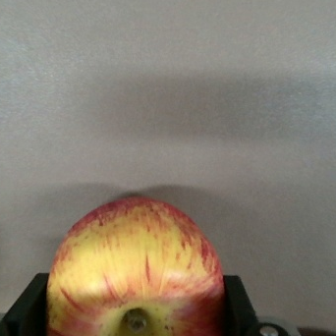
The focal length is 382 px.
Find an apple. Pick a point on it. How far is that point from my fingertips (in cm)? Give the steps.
Where the fingertips would meet: pixel (137, 303), depth ≈ 16.4 cm
Apple: pixel (136, 284), depth ≈ 12.2 cm
Ahead = object depth − fingertip depth = 12.2 − 16.4 = -4.2 cm
Right of the fingertips ≈ 0.2 cm
Down from the fingertips ≈ -2.2 cm
Distance = √(ahead² + right² + down²) = √((-4.2)² + 0.2² + (-2.2)²) = 4.7 cm
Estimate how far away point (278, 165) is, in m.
0.19
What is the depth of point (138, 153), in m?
0.19
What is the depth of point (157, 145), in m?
0.19
